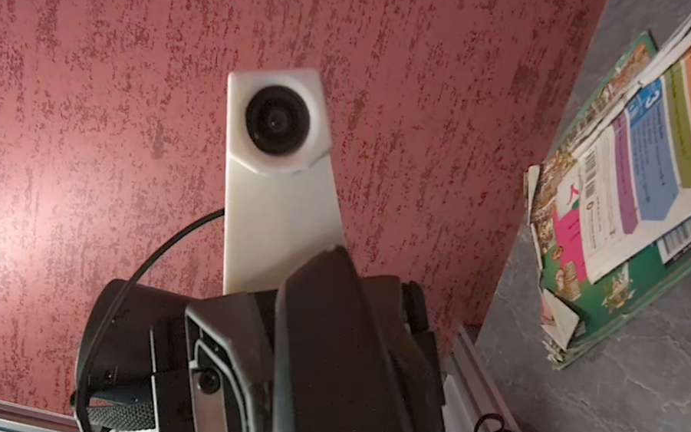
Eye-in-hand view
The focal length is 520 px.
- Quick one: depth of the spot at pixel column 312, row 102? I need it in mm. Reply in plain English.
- The spot at pixel column 312, row 102 lies at roughly 178 millimetres from the camera.
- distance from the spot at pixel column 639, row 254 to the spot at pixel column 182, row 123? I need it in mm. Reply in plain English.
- The 3D distance between the spot at pixel column 639, row 254 and the spot at pixel column 182, row 123 comes to 504 millimetres.
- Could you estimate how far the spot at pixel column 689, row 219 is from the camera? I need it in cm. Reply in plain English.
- From the lens, the spot at pixel column 689, row 219 is about 35.2 centimetres away.
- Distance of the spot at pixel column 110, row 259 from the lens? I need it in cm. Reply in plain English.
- Measured from the camera, the spot at pixel column 110, row 259 is 67.2 centimetres away.
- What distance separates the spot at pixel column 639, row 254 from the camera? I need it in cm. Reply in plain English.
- The camera sees the spot at pixel column 639, row 254 at a depth of 39.1 centimetres.
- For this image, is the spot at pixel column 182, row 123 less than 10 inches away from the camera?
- No.
